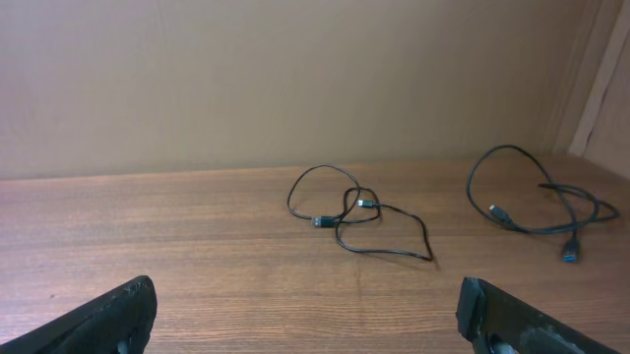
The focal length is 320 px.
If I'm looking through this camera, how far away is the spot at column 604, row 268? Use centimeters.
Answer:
34.8 cm
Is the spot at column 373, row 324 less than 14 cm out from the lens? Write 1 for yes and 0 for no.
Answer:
0
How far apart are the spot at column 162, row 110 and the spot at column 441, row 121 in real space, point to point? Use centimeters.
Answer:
53.2 cm
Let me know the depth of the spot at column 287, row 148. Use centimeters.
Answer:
63.6 cm
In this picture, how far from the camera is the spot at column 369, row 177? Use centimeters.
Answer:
57.4 cm
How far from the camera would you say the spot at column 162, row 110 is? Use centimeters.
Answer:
59.8 cm
